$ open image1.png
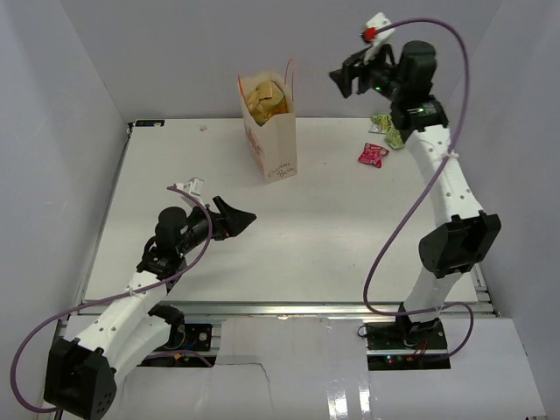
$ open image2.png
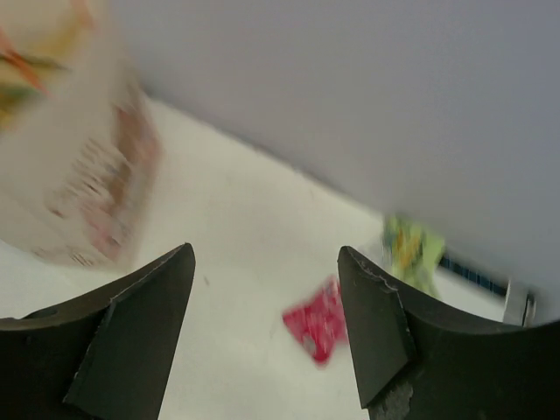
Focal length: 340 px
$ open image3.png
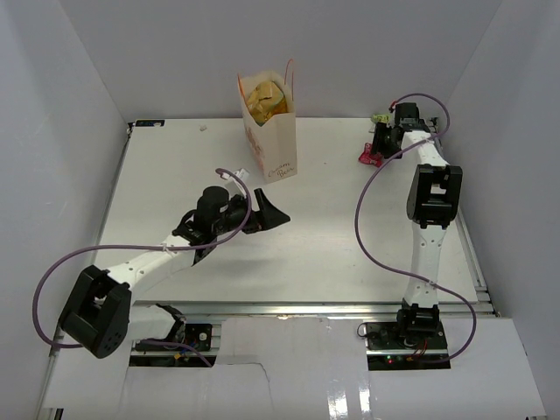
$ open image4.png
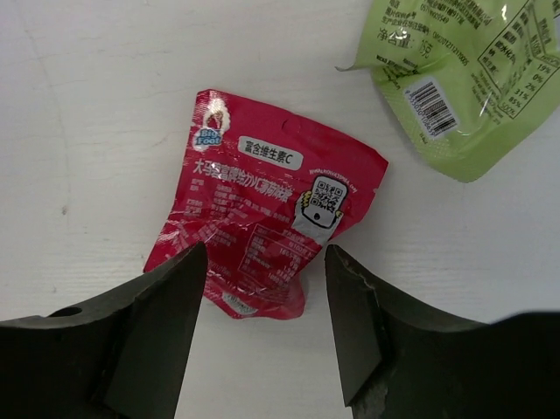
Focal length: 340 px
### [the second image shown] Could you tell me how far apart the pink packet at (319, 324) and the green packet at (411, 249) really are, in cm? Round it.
approx 18 cm

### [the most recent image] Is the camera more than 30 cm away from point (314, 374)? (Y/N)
N

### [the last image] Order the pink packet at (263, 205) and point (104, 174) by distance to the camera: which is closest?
Should be the pink packet at (263, 205).

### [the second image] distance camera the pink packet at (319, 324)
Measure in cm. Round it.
Roughly 45 cm from the viewpoint.

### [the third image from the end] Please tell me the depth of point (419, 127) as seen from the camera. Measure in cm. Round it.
Point (419, 127) sits about 37 cm away.

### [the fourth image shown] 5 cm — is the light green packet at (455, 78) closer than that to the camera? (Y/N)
N

